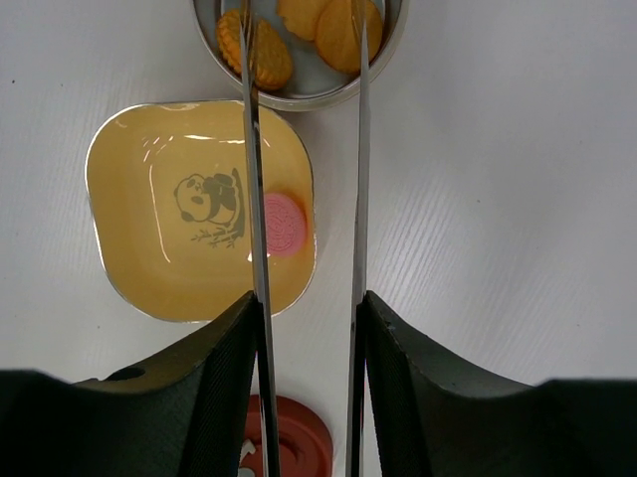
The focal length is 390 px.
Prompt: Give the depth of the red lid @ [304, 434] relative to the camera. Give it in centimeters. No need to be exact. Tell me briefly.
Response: 32 centimeters from the camera.

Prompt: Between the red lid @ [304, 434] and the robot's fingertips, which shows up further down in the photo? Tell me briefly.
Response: The red lid @ [304, 434] is further down in the photo.

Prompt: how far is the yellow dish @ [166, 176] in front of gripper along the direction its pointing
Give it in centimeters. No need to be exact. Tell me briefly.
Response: About 13 centimeters along the axis.

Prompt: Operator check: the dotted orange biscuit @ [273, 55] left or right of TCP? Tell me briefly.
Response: The answer is left.

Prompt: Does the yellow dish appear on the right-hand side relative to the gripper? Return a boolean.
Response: false

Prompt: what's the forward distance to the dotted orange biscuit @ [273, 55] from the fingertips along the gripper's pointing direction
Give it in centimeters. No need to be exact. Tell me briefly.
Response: 14 centimeters in the pointing direction.

